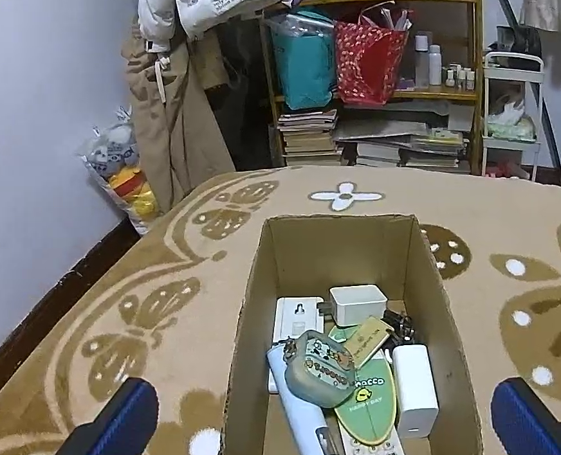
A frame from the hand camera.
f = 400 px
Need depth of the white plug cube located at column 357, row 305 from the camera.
~365 millimeters
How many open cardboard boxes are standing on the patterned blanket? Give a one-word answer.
One
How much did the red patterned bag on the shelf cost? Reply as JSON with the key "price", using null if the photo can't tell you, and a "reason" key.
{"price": null, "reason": "The photo doesn't show what the bag cost."}
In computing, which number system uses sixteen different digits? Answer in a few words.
Hexadecimal, or base 16
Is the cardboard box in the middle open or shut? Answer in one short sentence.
The cardboard box is open at the top.
